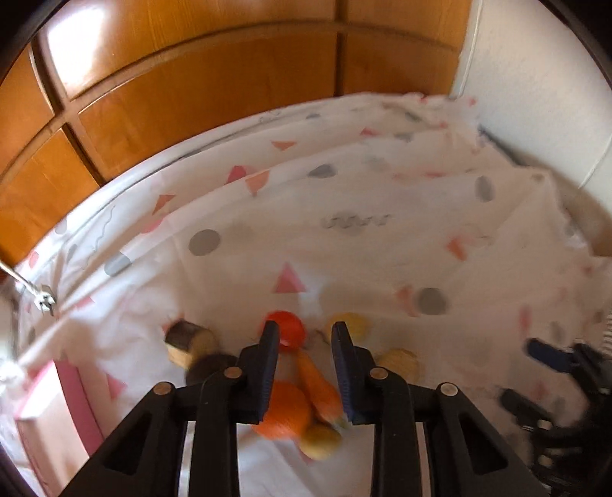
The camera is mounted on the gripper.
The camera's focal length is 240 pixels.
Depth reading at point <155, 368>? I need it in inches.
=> approximately 5.7 in
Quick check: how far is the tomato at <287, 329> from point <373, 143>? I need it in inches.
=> approximately 8.9 in
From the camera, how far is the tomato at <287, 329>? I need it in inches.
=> approximately 5.8 in
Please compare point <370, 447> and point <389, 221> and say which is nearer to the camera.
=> point <370, 447>
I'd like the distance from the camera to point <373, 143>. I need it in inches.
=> approximately 9.5 in
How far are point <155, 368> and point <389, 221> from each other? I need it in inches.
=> approximately 9.6 in
